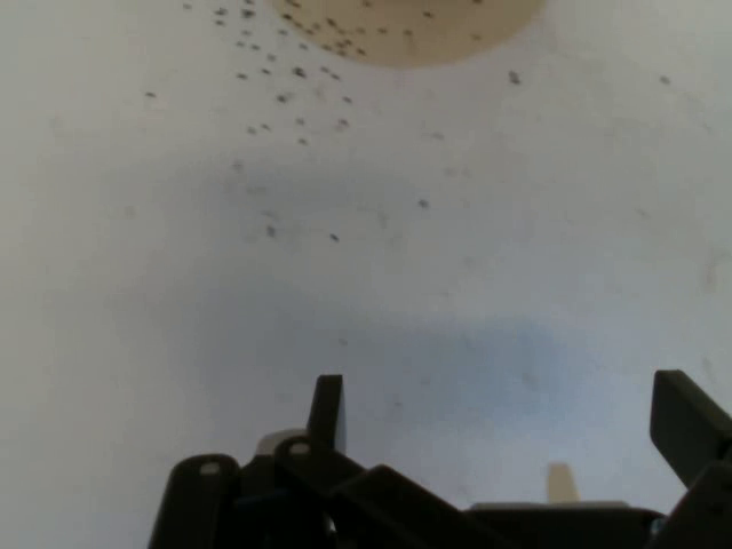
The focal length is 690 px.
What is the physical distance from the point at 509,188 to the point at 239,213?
0.12m

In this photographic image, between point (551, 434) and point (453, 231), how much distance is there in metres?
0.09

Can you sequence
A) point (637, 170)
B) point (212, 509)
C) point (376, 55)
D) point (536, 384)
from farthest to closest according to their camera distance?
point (376, 55) > point (637, 170) > point (536, 384) > point (212, 509)

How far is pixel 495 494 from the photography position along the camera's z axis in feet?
0.84

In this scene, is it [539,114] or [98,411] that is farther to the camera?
[539,114]

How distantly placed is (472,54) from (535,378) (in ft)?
0.51

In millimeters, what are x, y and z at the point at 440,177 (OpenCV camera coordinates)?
(33, -42, 304)

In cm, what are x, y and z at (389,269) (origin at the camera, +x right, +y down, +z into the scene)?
(1.0, -0.2, 29.0)

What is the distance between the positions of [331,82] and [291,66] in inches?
0.87

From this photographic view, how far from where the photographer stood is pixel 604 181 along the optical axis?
29.6 centimetres

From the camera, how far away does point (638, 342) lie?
0.27 m

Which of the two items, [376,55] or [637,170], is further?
[376,55]

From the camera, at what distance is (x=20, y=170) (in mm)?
325

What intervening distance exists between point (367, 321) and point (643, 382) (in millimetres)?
108

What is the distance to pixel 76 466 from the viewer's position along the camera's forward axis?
0.27m

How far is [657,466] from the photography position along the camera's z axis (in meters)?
0.25

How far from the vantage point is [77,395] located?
0.28 m

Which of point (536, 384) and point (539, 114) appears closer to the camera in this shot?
point (536, 384)

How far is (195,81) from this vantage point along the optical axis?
1.098ft

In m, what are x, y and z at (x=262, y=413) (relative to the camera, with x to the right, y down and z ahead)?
(-0.041, 0.055, 0.273)

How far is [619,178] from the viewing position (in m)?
0.30

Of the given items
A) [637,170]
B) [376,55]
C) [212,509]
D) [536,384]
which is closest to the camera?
[212,509]

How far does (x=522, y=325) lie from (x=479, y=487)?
0.07 metres
